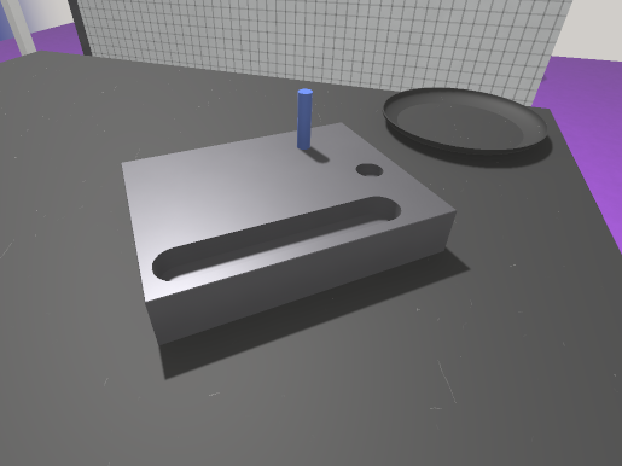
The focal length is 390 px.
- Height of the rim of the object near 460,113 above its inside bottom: 15 millimetres
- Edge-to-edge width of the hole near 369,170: 23 millimetres
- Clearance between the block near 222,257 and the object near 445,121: 80 millimetres
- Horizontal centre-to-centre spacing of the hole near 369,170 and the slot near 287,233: 108 millimetres
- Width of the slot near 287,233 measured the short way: 31 millimetres
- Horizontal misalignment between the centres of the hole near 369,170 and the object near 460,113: 227 millimetres
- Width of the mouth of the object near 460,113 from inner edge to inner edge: 187 millimetres
